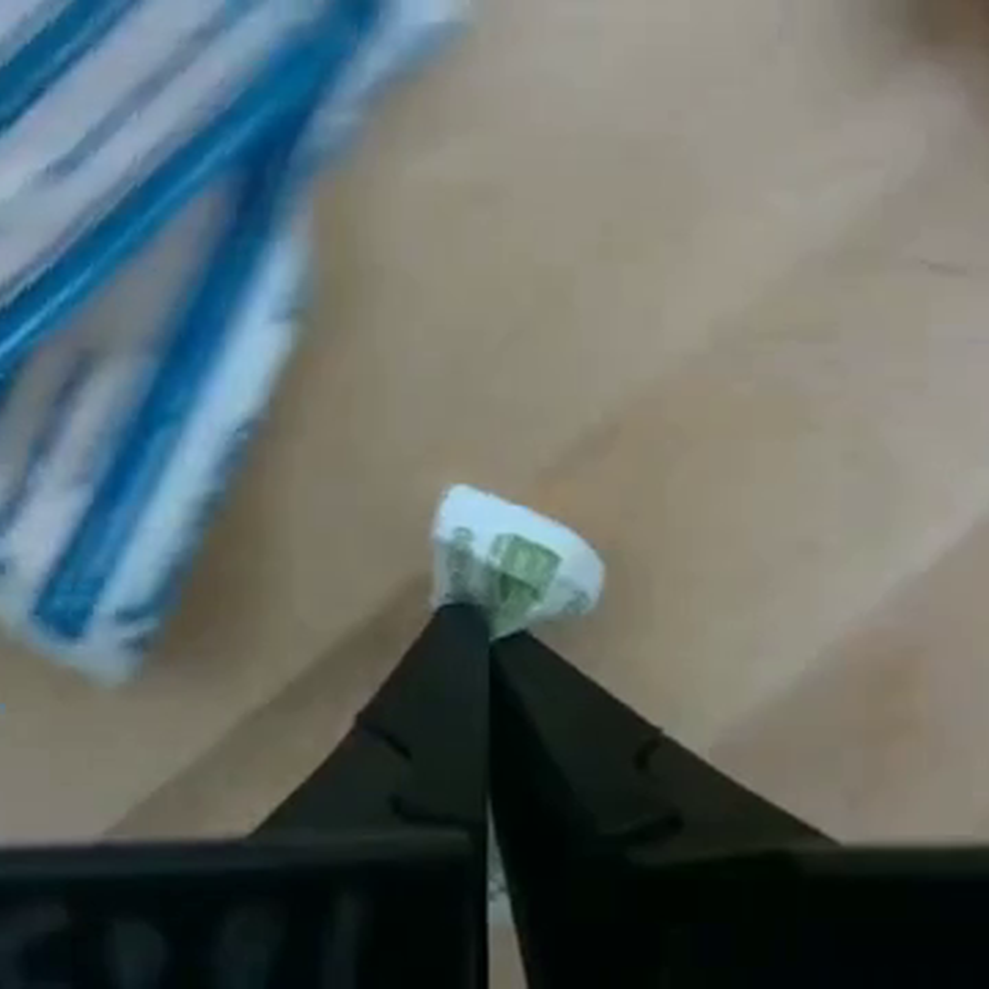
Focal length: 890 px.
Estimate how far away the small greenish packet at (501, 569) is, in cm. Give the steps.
Actual size ≈ 2.2 cm
Edges: (432, 543), (594, 605)
Apparent size = √((594 − 432)² + (605 − 543)²) = 173 px
Depth = focal length × actual size ÷ apparent size = 890 × 2.2 ÷ 173 = 11.3 cm
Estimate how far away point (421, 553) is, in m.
0.105
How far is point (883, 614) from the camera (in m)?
0.121
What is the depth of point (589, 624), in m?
0.112
